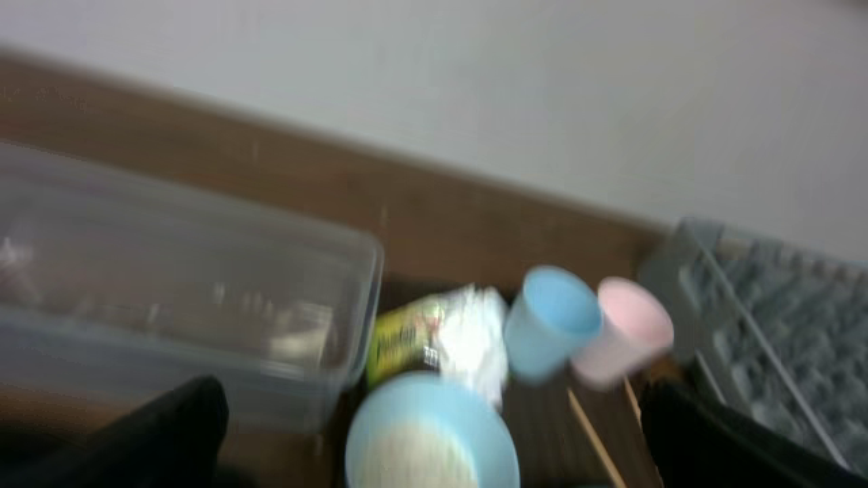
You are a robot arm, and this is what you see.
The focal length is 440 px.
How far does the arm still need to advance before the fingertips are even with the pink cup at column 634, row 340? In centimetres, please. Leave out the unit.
23.1
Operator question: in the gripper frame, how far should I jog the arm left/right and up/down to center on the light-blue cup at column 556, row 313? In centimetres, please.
right: 11.2, down: 16.8
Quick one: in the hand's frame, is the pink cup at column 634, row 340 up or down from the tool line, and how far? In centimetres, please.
down: 16.8
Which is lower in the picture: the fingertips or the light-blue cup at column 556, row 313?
the fingertips
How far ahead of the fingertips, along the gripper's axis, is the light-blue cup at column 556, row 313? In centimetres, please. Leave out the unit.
27.2
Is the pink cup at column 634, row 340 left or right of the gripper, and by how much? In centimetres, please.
right: 16.9
